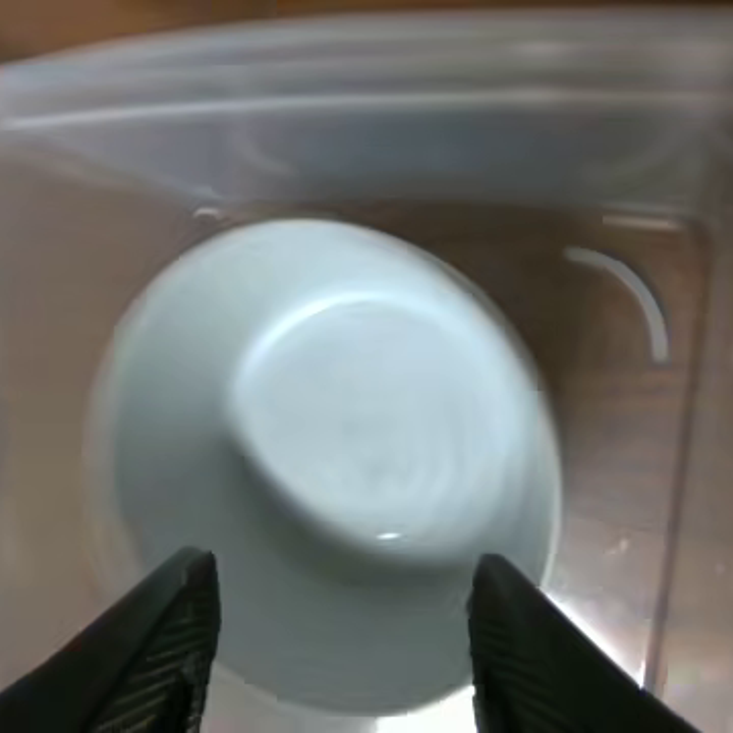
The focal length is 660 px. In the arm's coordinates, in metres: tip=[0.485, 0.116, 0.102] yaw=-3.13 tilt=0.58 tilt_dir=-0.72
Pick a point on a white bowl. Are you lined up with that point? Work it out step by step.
White bowl: at (322, 430)
Going straight down, the gripper lands at: (484, 480)
Offset right in the picture: about -0.046 m
Offset up in the picture: about 0.011 m
Picture right, in the arm's axes = (cos(yaw), sin(yaw)) = (cos(-3.13), sin(-3.13)) = (-1.000, -0.012)
Picture up, in the arm's axes = (-sin(yaw), cos(yaw)) = (0.012, -1.000)
Move = offset right * picture right + offset up * picture up = -0.046 * (-1.000, -0.012) + 0.011 * (0.012, -1.000) = (0.046, -0.010) m
Goal = tip + move = (0.485, 0.116) + (0.046, -0.010) = (0.531, 0.106) m
Length of the move = sqrt(0.046^2 + (-0.010)^2) = 0.047 m
Lined up (within 0.02 m)? 0.047 >= 0.02, so no
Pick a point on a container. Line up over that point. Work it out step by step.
Container: at (634, 159)
Going straight down, the gripper lands at: (484, 480)
Offset right in the picture: about 0.034 m
Offset up in the picture: about 0.086 m
Picture right, in the arm's axes = (cos(yaw), sin(yaw)) = (cos(-3.13), sin(-3.13)) = (-1.000, -0.012)
Picture up, in the arm's axes = (-sin(yaw), cos(yaw)) = (0.012, -1.000)
Move = offset right * picture right + offset up * picture up = 0.034 * (-1.000, -0.012) + 0.086 * (0.012, -1.000) = (-0.033, -0.086) m
Goal = tip + move = (0.485, 0.116) + (-0.033, -0.086) = (0.452, 0.030) m
Length of the move = sqrt((-0.033)^2 + (-0.086)^2) = 0.092 m
Lined up before moving (within 0.02 m)? 0.092 >= 0.02, so no
